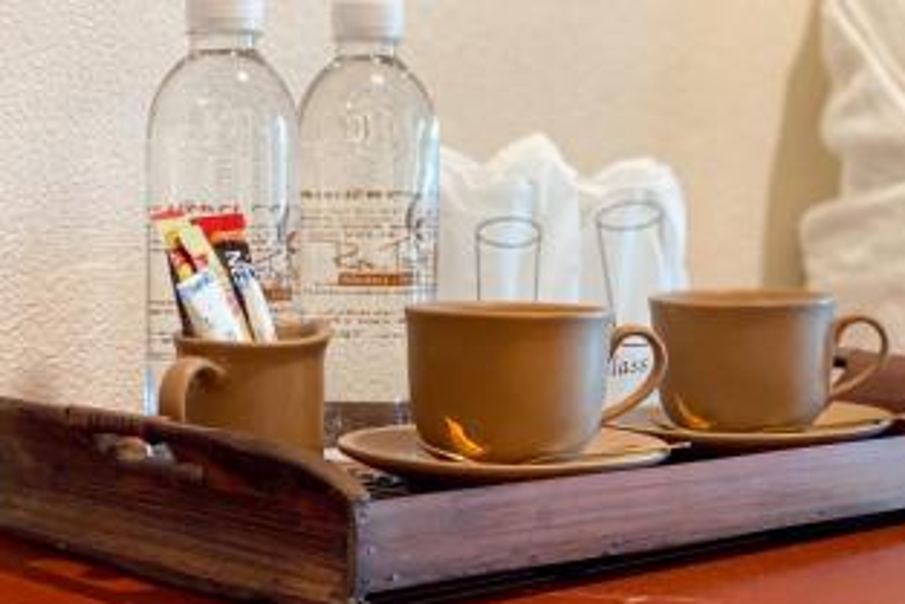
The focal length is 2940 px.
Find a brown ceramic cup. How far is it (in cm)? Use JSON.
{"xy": [516, 377], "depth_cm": 124.6}
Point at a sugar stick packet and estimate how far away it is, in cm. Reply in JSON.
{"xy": [241, 270], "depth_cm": 133.1}
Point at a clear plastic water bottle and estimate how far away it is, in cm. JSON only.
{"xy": [365, 209], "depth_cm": 143.3}
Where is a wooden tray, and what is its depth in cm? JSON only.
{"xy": [446, 530], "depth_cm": 119.3}
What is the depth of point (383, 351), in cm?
143.9
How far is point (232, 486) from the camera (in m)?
1.195
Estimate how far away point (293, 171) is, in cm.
144.3
